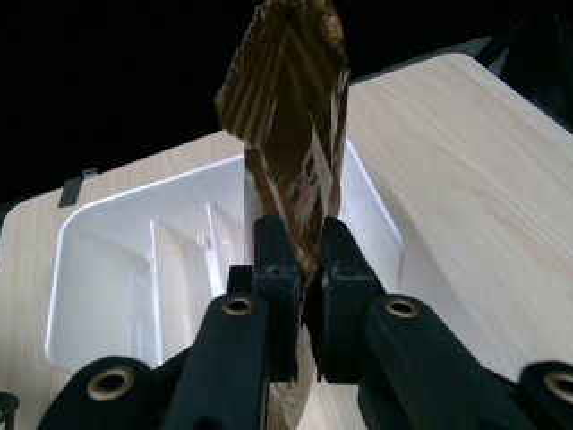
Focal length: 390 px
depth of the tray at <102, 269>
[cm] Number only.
33

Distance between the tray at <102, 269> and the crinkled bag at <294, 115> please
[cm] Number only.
30

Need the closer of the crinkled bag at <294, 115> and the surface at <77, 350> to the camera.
crinkled bag at <294, 115>

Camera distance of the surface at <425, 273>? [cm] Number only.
33

